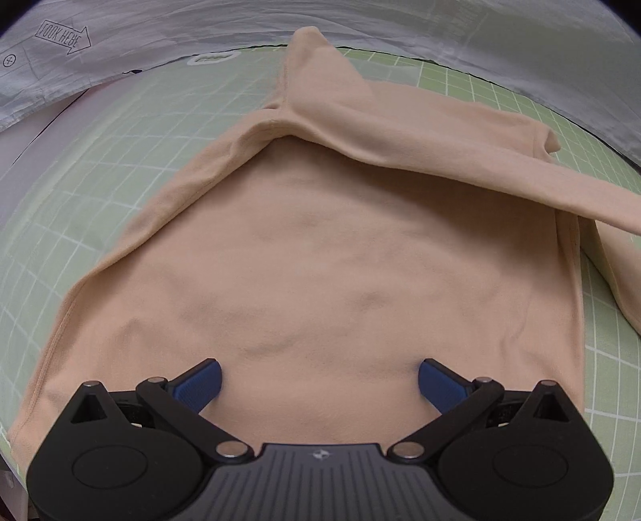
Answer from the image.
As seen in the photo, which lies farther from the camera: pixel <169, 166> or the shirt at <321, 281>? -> pixel <169, 166>
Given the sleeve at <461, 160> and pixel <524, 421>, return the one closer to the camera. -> pixel <524, 421>
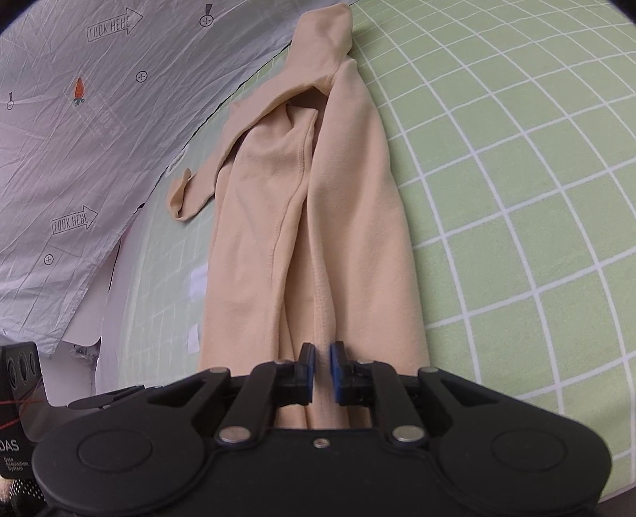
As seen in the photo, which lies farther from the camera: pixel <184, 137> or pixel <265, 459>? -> pixel <184, 137>
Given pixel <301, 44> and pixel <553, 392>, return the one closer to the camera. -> pixel <553, 392>
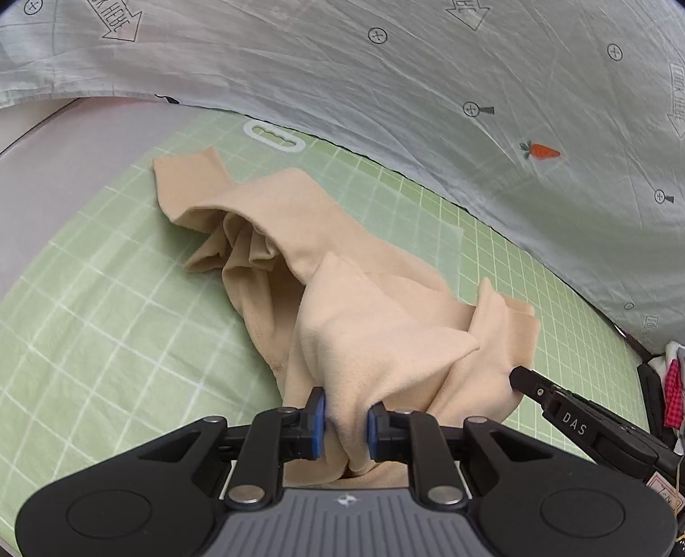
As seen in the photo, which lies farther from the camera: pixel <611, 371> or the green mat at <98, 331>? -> pixel <611, 371>
